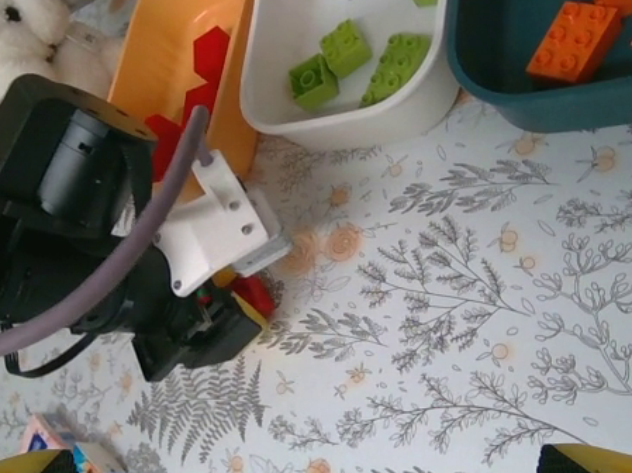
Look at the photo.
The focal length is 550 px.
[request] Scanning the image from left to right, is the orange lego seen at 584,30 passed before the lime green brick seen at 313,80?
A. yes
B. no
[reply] B
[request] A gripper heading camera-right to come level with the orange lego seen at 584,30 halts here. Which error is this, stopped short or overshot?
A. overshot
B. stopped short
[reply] B
